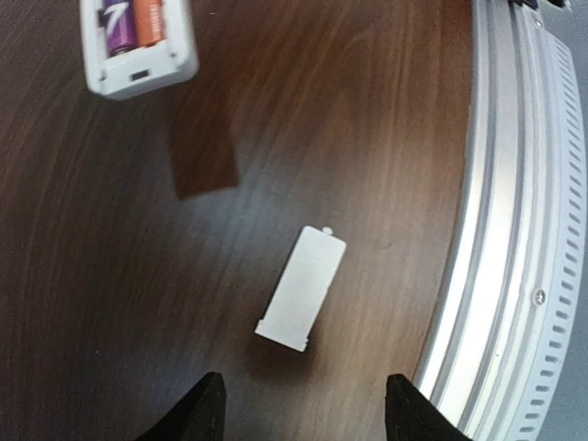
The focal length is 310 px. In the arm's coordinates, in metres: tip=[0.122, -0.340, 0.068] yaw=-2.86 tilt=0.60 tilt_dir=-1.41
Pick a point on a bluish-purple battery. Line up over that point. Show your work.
Bluish-purple battery: at (121, 34)
Where the gripper would land: (295, 351)
Offset right in the image ~ -0.061 m
Offset up in the image ~ 0.109 m
Image right, in the arm's axes = (cos(yaw), sin(yaw)) = (cos(-2.86), sin(-2.86)) = (-0.961, -0.278)
Image up, in the arm's axes = (-sin(yaw), cos(yaw)) = (0.278, -0.961)
Move = offset right * image right + offset up * image up = -0.061 * (-0.961, -0.278) + 0.109 * (0.278, -0.961) = (0.089, -0.088) m
Target = tip + move = (0.122, -0.340) + (0.089, -0.088) = (0.211, -0.428) m
Length of the move = sqrt(0.089**2 + (-0.088)**2) = 0.125 m
Lined up already (within 0.02 m)? 0.125 >= 0.02, so no
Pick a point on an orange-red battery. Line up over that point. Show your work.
Orange-red battery: at (148, 11)
Where the gripper would land: (295, 351)
Offset right in the image ~ -0.052 m
Offset up in the image ~ 0.117 m
Image right, in the arm's axes = (cos(yaw), sin(yaw)) = (cos(-2.86), sin(-2.86)) = (-0.961, -0.278)
Image up, in the arm's axes = (-sin(yaw), cos(yaw)) = (0.278, -0.961)
Move = offset right * image right + offset up * image up = -0.052 * (-0.961, -0.278) + 0.117 * (0.278, -0.961) = (0.082, -0.098) m
Target = tip + move = (0.122, -0.340) + (0.082, -0.098) = (0.204, -0.438) m
Length of the move = sqrt(0.082**2 + (-0.098)**2) = 0.128 m
Lined up already (within 0.02 m)? 0.128 >= 0.02, so no
